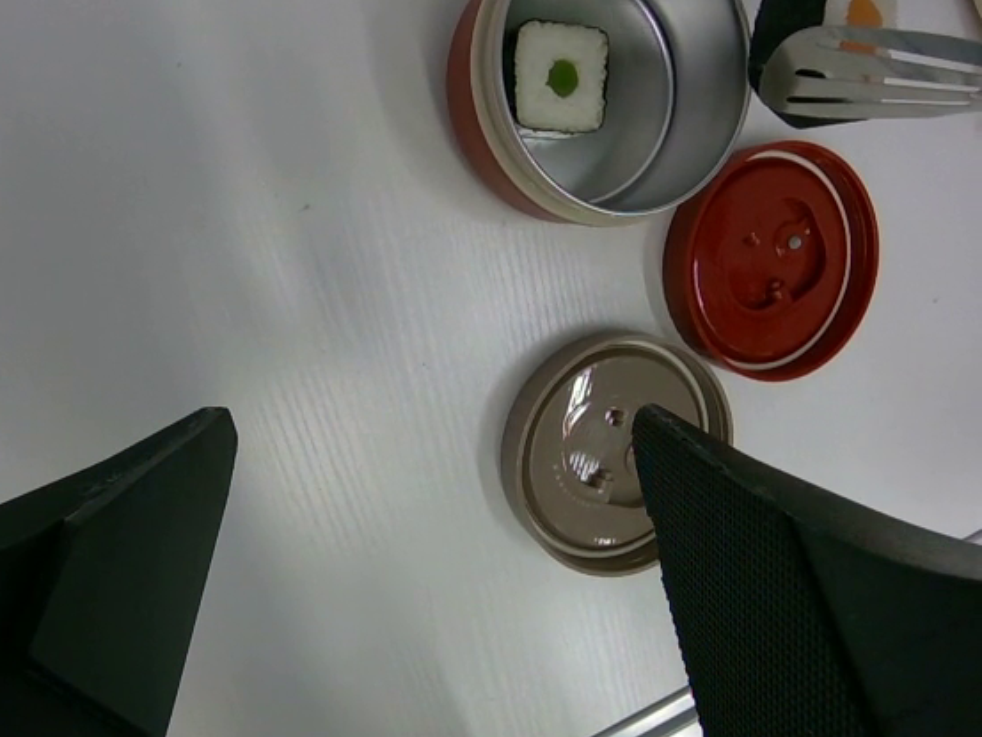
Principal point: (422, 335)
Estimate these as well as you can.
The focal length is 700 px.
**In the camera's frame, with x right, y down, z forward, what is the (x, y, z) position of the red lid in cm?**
(17.4, -3.7, 34.5)

